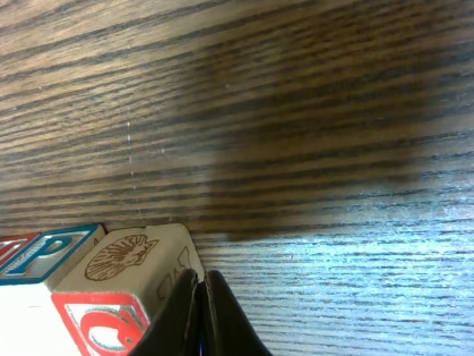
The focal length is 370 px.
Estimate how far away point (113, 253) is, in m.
0.11
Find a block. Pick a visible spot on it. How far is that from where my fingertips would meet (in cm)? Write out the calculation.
Where the fingertips would meet: at (198, 289), depth: about 9.5 cm
Block: at (108, 297), depth: about 8.8 cm
Forward = object depth - fingertip depth = 8.8 - 9.5 = -0.7 cm
Right of the fingertips: about -2.2 cm
Down from the fingertips: about -0.1 cm
Total distance = sqrt(forward^2 + right^2 + down^2) = sqrt((-0.7)^2 + (-2.2)^2 + (-0.1)^2) = 2.3 cm
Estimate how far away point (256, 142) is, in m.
0.09
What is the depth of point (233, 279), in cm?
11.3
